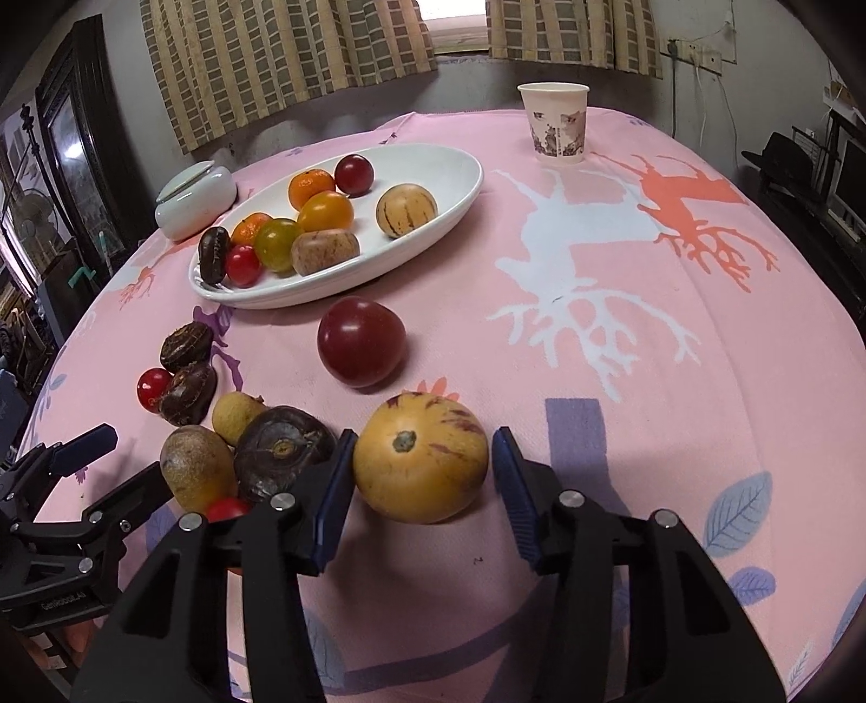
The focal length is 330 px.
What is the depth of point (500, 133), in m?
0.35
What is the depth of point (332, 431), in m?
0.14
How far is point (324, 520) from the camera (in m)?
0.07
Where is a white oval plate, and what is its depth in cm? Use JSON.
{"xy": [455, 178], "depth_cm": 25.0}
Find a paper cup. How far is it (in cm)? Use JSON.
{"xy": [555, 121], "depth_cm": 24.3}
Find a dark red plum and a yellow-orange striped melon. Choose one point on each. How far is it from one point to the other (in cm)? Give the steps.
Dark red plum: at (362, 341), depth ≈ 13.4 cm
Yellow-orange striped melon: at (420, 456), depth ≈ 9.7 cm
Gap across the image ≈ 4.4 cm
Depth gap = 13.4 - 9.7 = 3.7 cm
Straight-line distance = sqrt(gap across the image^2 + depth gap^2) = sqrt(4.4^2 + 3.7^2) = 5.7 cm
